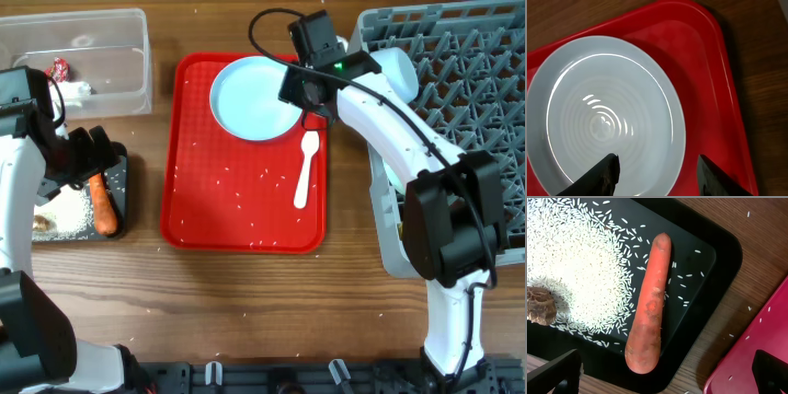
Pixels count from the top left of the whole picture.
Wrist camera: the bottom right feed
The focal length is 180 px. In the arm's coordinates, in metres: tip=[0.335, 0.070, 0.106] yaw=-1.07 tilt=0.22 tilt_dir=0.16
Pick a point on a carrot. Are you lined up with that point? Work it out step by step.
Carrot: at (649, 307)
Going straight down, the gripper lands at: (661, 307)
Error right in the picture ≈ -0.012 m
Error up in the picture ≈ 0.001 m
Picture right, in the arm's axes = (cos(yaw), sin(yaw)) = (cos(-1.07), sin(-1.07)) = (0.480, -0.877)
Picture up, in the arm's axes = (-sin(yaw), cos(yaw)) = (0.877, 0.480)
Move = error right × picture right + error up × picture up = -0.012 × (0.480, -0.877) + 0.001 × (0.877, 0.480) = (-0.005, 0.011) m
New position = tip + move = (0.335, 0.070) + (-0.005, 0.011) = (0.330, 0.081) m
Distance to move = √((-0.005)² + 0.011²) = 0.012 m
Lined up (within 0.02 m)? 0.012 < 0.02, so yes
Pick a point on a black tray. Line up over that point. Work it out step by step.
Black tray: at (712, 258)
Going straight down, the gripper lands at: (661, 307)
Error right in the picture ≈ 0.058 m
Error up in the picture ≈ 0.050 m
Picture right, in the arm's axes = (cos(yaw), sin(yaw)) = (cos(-1.07), sin(-1.07)) = (0.480, -0.877)
Picture up, in the arm's axes = (-sin(yaw), cos(yaw)) = (0.877, 0.480)
Move = error right × picture right + error up × picture up = 0.058 × (0.480, -0.877) + 0.050 × (0.877, 0.480) = (0.072, -0.027) m
New position = tip + move = (0.335, 0.070) + (0.072, -0.027) = (0.407, 0.043) m
Distance to move = √(0.072² + (-0.027)²) = 0.077 m
Lined up to begin with (within 0.02 m)? 0.077 ≥ 0.02, so no
